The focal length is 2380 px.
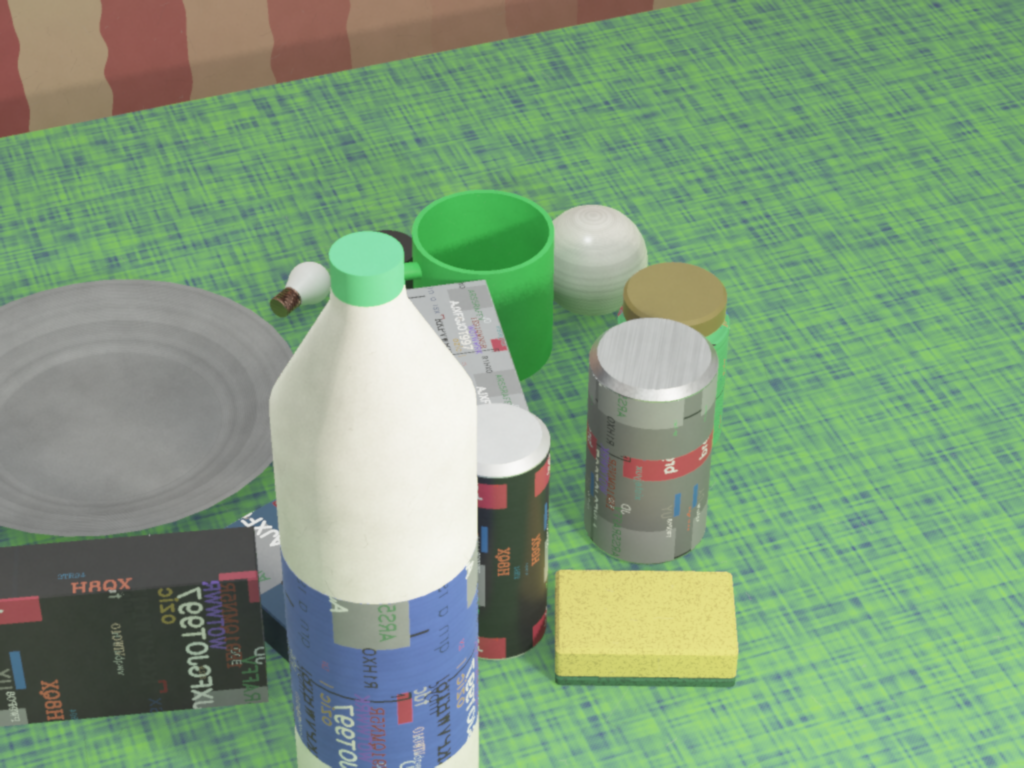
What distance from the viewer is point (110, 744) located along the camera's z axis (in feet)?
3.837

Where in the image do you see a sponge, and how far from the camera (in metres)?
[645,629], 1.195 metres

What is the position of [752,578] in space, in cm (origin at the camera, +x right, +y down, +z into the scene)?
(12.7, 10.3, 126.0)

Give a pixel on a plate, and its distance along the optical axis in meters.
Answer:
(130, 405), 1.360 meters

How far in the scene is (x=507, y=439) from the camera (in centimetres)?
114.2

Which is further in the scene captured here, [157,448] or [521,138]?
[521,138]

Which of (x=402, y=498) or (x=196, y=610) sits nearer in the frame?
(x=402, y=498)

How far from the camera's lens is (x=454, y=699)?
1.089 meters

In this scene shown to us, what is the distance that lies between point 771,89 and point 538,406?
37.1 centimetres

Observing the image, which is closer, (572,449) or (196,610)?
(196,610)

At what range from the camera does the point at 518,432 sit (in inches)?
45.11

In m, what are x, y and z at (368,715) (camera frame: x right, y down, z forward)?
(-0.065, 0.150, 1.073)

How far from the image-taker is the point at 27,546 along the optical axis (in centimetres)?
115.0

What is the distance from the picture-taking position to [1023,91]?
5.322 ft

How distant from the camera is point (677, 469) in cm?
122.2

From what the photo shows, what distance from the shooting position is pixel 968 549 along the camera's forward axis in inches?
50.30

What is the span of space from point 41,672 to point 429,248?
36.8 centimetres

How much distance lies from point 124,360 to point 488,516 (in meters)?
0.336

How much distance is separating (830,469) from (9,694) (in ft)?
1.528
